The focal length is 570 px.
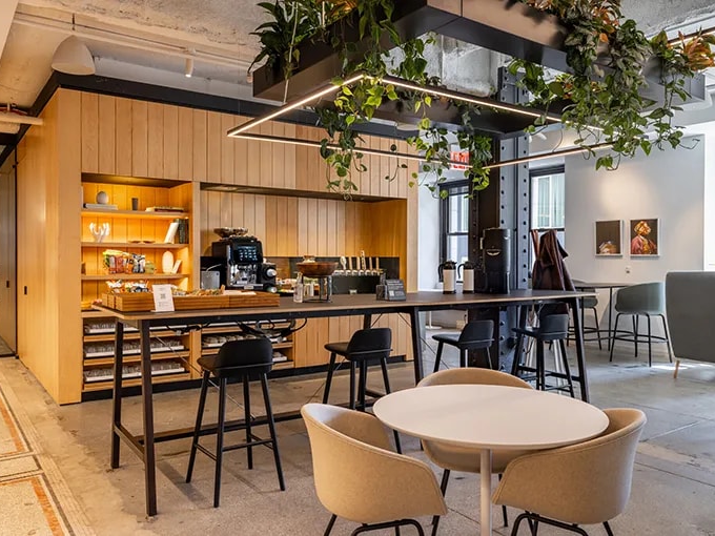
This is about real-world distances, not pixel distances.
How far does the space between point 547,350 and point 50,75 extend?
7.27 metres

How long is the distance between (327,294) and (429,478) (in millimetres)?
2135

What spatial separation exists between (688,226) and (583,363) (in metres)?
4.43

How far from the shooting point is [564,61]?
9.90 ft

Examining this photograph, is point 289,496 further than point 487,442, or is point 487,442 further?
point 289,496

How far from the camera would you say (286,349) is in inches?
267

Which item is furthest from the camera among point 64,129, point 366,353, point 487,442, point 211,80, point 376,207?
point 376,207

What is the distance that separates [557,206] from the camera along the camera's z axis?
1074cm

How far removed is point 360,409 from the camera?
401cm

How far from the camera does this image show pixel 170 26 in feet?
12.4

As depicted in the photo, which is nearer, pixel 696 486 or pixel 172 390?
pixel 696 486

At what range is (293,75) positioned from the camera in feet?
9.83

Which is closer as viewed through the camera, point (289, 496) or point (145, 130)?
point (289, 496)

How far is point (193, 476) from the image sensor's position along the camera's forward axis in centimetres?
359

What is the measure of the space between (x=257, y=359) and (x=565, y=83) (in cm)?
269

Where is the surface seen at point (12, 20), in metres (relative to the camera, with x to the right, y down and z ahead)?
(-2.36, -1.69, 3.86)

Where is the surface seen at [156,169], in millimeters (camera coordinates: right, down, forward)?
(-2042, -997, 5729)

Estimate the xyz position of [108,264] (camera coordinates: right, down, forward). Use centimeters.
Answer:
(-255, -4, 579)

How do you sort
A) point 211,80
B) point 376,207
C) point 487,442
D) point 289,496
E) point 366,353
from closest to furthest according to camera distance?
point 487,442, point 289,496, point 366,353, point 211,80, point 376,207

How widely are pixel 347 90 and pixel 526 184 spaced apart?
3.33 m

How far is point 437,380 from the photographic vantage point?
2946 millimetres

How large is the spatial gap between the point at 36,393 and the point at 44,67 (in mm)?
3244

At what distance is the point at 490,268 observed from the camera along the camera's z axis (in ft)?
16.5
